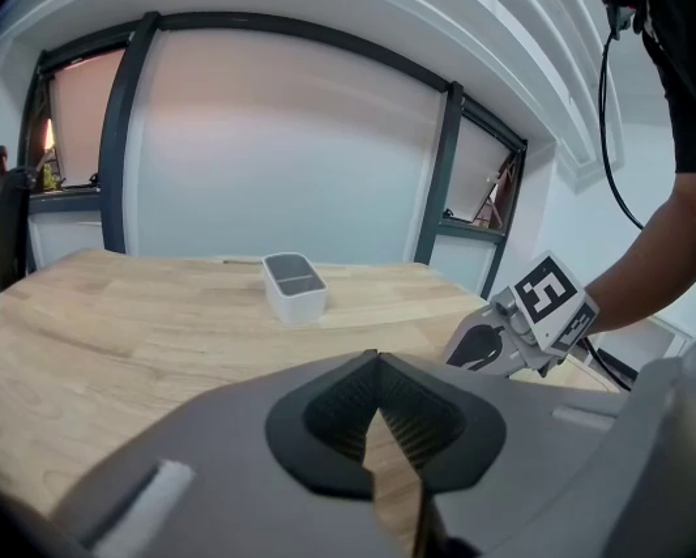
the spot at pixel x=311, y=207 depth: 96.0 cm
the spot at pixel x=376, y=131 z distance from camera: 87.0 cm
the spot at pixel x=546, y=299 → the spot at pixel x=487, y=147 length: 177.0 cm
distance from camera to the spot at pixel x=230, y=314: 35.0 cm
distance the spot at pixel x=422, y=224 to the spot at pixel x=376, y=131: 62.5 cm
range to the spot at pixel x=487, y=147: 114.7 cm
